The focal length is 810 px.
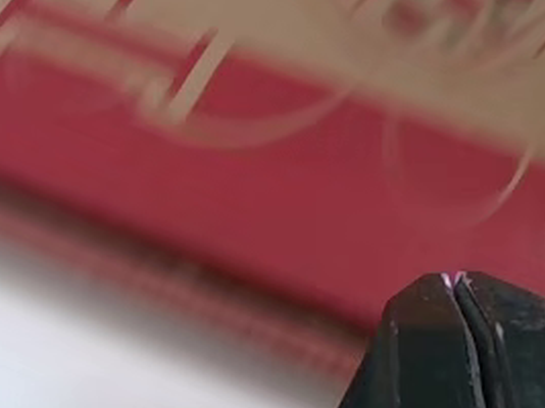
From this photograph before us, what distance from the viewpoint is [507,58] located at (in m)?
0.17

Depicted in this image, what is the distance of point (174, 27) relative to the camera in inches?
6.83

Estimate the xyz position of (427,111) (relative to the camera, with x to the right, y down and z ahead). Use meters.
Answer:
(0.031, -0.019, 0.160)

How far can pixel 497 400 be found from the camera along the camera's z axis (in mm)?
65

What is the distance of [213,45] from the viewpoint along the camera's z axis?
0.17 m

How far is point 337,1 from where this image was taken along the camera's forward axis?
0.576 ft

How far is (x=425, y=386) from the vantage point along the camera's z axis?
6.7cm

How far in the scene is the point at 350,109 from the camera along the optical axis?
16.2cm

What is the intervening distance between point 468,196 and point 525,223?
0.01 m

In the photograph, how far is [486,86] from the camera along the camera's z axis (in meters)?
0.16

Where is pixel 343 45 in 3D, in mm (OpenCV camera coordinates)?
(15, -33, 169)

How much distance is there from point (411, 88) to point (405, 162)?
1.8cm

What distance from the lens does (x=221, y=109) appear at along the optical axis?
164 mm

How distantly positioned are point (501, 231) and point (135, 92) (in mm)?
76

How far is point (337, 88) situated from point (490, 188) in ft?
0.12

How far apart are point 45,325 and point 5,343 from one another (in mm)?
10

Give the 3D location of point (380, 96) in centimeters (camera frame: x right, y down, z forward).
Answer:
(2.2, -2.2, 16.2)
